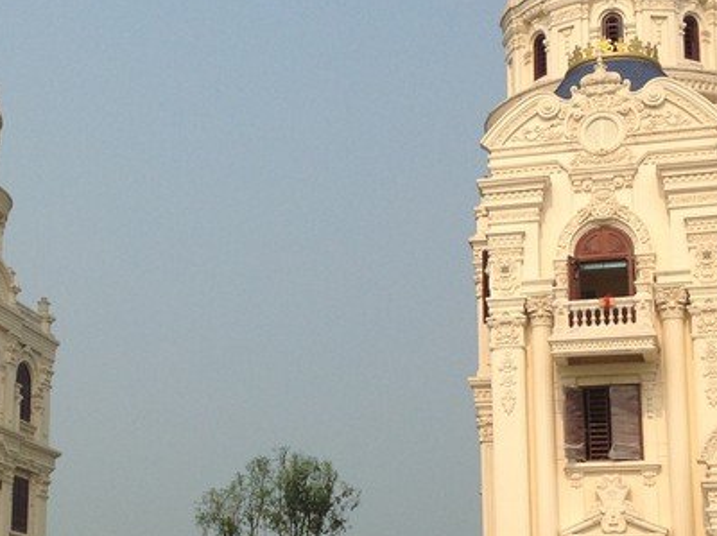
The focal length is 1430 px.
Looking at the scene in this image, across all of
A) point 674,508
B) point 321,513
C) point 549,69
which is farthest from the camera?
point 321,513

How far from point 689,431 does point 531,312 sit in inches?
154

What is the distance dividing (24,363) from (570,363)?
2110 centimetres

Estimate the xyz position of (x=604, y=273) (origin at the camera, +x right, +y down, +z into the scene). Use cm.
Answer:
(508, 14, 3025)

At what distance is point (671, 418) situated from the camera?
94.0ft

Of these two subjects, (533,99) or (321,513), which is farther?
(321,513)

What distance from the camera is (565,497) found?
93.9 feet

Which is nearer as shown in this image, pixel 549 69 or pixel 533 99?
pixel 533 99

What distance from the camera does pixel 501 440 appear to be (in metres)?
28.9

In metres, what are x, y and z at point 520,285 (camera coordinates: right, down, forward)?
(3.33, 0.39, 29.97)

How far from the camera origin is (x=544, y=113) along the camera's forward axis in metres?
31.4

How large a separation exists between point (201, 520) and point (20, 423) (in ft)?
26.3

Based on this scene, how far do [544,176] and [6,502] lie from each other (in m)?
20.2

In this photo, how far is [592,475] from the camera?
1129 inches

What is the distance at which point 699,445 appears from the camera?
28335 mm

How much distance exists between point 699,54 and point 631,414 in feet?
41.5

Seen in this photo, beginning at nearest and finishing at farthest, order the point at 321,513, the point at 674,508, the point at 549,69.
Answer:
the point at 674,508
the point at 549,69
the point at 321,513

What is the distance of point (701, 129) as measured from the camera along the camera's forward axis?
30424 millimetres

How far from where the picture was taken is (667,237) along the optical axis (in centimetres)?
2998

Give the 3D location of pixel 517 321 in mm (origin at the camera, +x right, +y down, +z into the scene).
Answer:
(3226, 1120, 29580)

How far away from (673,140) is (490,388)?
7038mm

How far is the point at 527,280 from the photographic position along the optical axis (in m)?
30.0

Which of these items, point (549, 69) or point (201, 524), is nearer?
point (549, 69)
